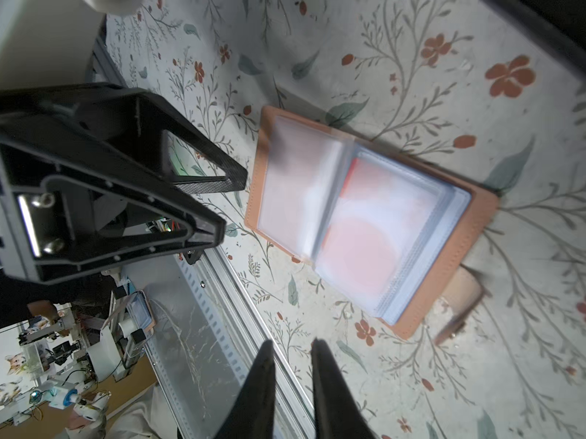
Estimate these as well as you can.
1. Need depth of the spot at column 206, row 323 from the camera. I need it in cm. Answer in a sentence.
Along the camera's viewing axis, the spot at column 206, row 323 is 37.5 centimetres out.
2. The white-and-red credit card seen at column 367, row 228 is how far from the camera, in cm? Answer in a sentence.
From the lens, the white-and-red credit card seen at column 367, row 228 is about 15.8 centimetres away.
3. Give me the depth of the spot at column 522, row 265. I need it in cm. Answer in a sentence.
Seen from the camera, the spot at column 522, row 265 lies at a depth of 12.0 centimetres.
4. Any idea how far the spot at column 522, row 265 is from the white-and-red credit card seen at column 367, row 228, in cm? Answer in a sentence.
The distance of the spot at column 522, row 265 from the white-and-red credit card seen at column 367, row 228 is about 7.7 centimetres.
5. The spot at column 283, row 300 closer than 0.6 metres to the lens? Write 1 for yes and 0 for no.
1
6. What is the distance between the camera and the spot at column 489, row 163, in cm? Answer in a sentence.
Looking through the camera, the spot at column 489, row 163 is about 12.0 centimetres away.
